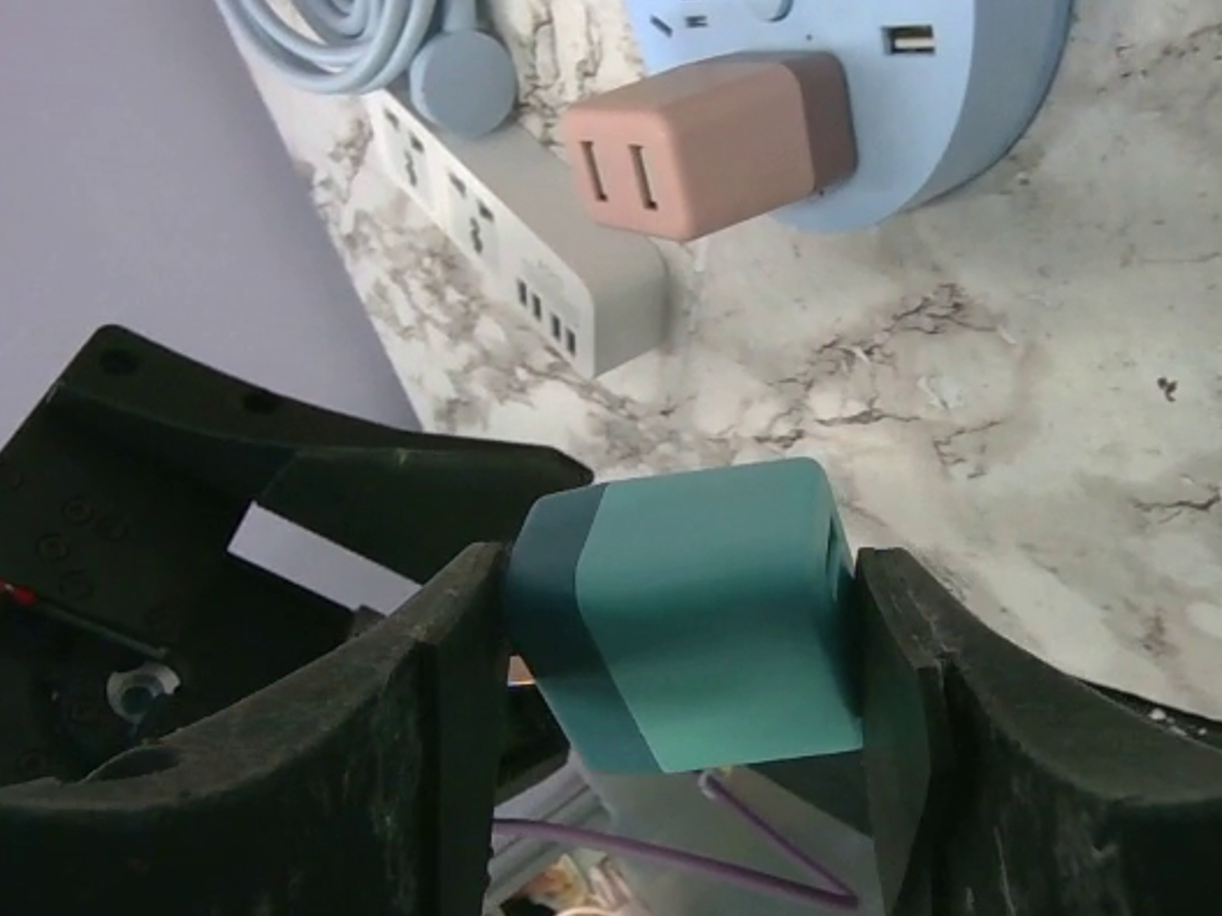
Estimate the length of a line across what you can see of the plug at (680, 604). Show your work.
Real size ≈ 4.3 cm
Opposite edges: (665, 477), (701, 769)
Size in the image = √((701 − 665)² + (769 − 477)²) = 294 px
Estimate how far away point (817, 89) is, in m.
0.20
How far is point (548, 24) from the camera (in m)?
0.33
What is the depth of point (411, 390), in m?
0.69
